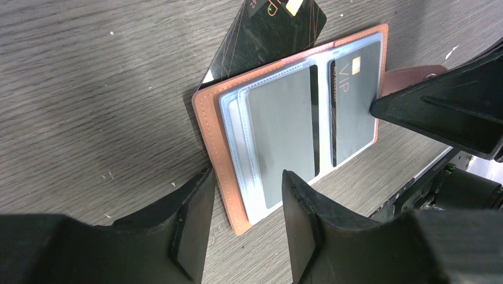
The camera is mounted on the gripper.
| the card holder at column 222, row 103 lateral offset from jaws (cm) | 1.1 to the left |
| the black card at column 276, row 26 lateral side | right |
